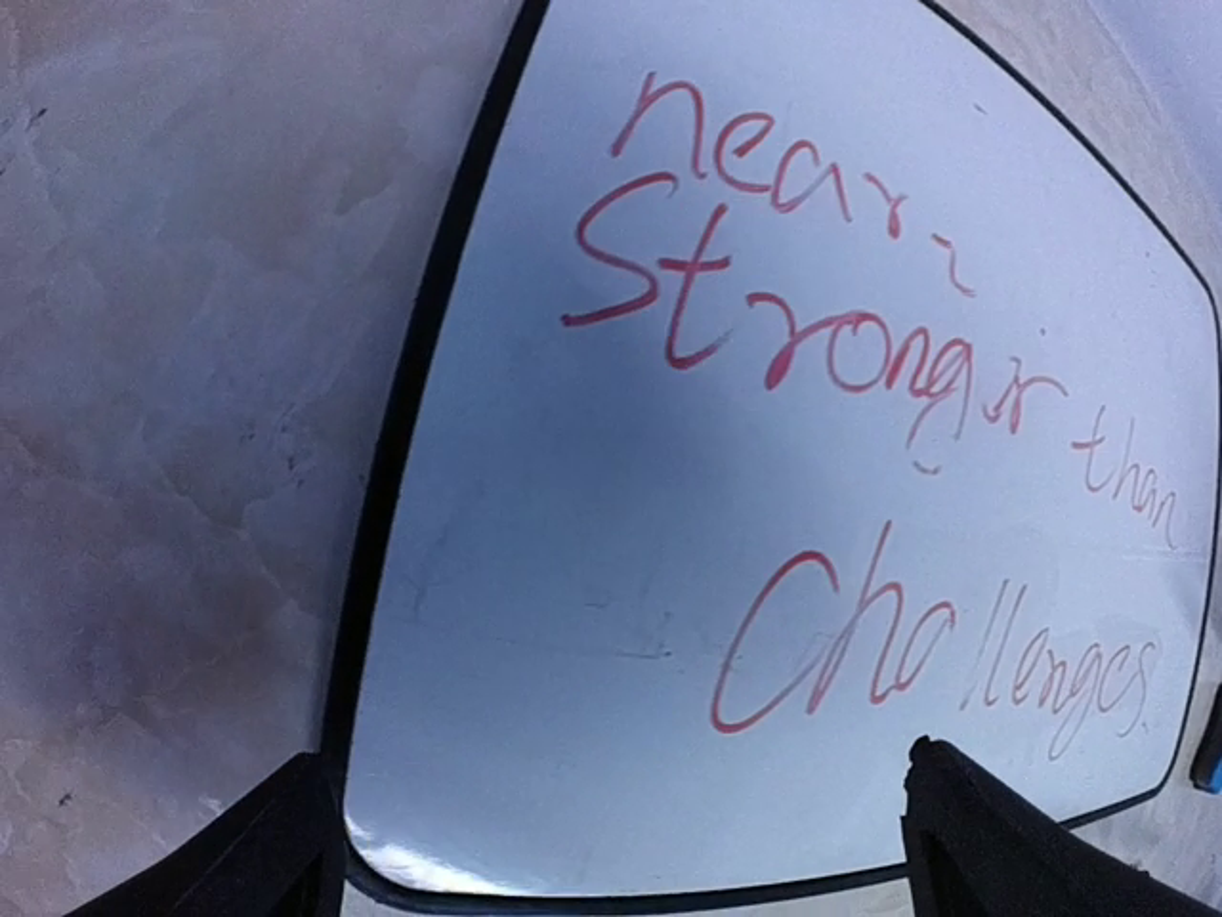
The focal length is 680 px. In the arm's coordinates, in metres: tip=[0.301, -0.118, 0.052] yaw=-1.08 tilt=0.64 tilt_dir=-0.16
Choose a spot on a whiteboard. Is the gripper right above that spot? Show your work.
Whiteboard: at (812, 463)
Going straight down, the gripper lands at: (541, 718)
Error right in the picture ≈ 0.069 m
Error up in the picture ≈ 0.052 m
Picture right, in the arm's axes = (cos(yaw), sin(yaw)) = (cos(-1.08), sin(-1.08)) = (0.471, -0.882)
Picture up, in the arm's axes = (-sin(yaw), cos(yaw)) = (0.882, 0.471)
Move = error right * picture right + error up * picture up = 0.069 * (0.471, -0.882) + 0.052 * (0.882, 0.471) = (0.078, -0.036) m
Target = tip + move = (0.301, -0.118) + (0.078, -0.036) = (0.379, -0.154) m
Length of the move = sqrt(0.078^2 + (-0.036)^2) = 0.086 m
Lined up (within 0.02 m)? 0.086 >= 0.02, so no
